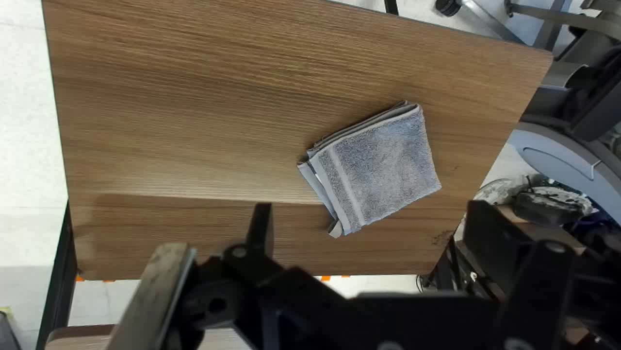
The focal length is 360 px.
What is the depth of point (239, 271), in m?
0.10
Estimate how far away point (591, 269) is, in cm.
11.3
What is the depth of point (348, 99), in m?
0.47
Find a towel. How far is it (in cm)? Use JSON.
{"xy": [380, 167], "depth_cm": 52.0}
